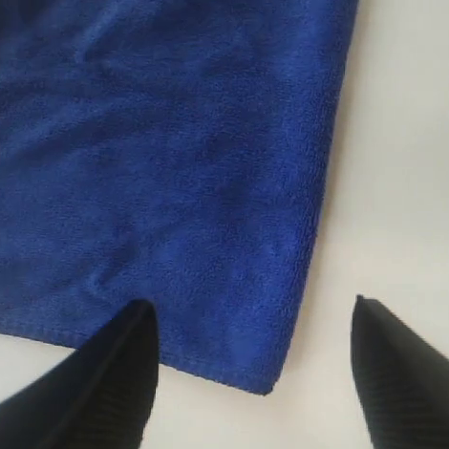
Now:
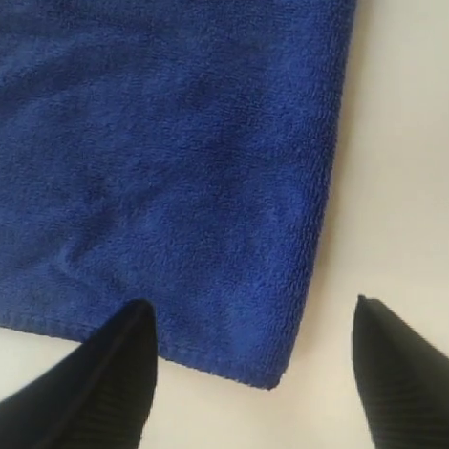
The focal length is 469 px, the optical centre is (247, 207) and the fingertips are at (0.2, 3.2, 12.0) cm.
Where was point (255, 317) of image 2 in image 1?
[254, 335]
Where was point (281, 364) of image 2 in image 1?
[275, 374]
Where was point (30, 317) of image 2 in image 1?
[60, 332]
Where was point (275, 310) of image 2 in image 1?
[271, 328]
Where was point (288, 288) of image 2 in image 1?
[281, 310]
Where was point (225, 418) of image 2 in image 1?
[227, 422]
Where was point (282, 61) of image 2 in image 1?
[282, 126]
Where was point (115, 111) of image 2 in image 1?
[143, 161]
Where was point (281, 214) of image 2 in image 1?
[277, 249]
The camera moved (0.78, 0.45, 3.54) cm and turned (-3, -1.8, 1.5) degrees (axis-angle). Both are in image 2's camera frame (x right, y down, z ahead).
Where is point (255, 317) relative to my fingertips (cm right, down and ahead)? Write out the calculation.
Same point in image 1: (254, 335)
Lens distortion: small
With the camera's turn undone = (254, 335) rotated by (3, 1.8, -1.5) degrees = (272, 309)
Disparity in x = 272 − 255 = 17 px
Pixels from centre = 272 − 247 = 25 px
Depth = (focal length × move right − pixels from centre × move ahead) ÷ disparity = (469 × 0.78 − 25 × 3.54) ÷ 17 = (365.82 − 88.5) ÷ 17 = 277.32 ÷ 17 = 16.3 cm
Right of the camera = (x − centre x) × depth ÷ focal length = (255 − 247) × 16.3 ÷ 469 = 0.3 cm
Down from the camera = (y − centre y) × depth ÷ focal length = (317 − 207) × 16.3 ÷ 469 = 3.8 cm
From the fingertips = (right, down, depth) − fingertips = (0.3, 3.8, 16.3) − (0.2, 3.2, 12.0) = (0.1, 0.6, 4.3) cm
Would the fingertips close on that exact spot? no
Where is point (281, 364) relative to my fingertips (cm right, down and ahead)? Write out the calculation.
Same point in image 1: (275, 374)
Lens distortion: small
With the camera's turn undone = (275, 374) rotated by (3, 1.8, -1.5) degrees = (293, 346)
Disparity in y = 346 − 364 = -18 px
Pixels from centre = 346 − 207 = 139 px
Depth = (focal length × move down − pixels from centre × move ahead) ÷ disparity = (469 × 0.45 − 139 × 3.54) ÷ (-18) = (211.05 − 492.06) ÷ (-18) = -281.01 ÷ (-18) = 15.6 cm
Right of the camera = (x − centre x) × depth ÷ focal length = (281 − 247) × 15.6 ÷ 469 = 1.1 cm
Down from the camera = (y − centre y) × depth ÷ focal length = (364 − 207) × 15.6 ÷ 469 = 5.2 cm
From the fingertips = (right, down, depth) − fingertips = (1.1, 5.2, 15.6) − (0.2, 3.2, 12.0) = (0.9, 2.0, 3.6) cm
Would the fingertips close on that exact spot? no
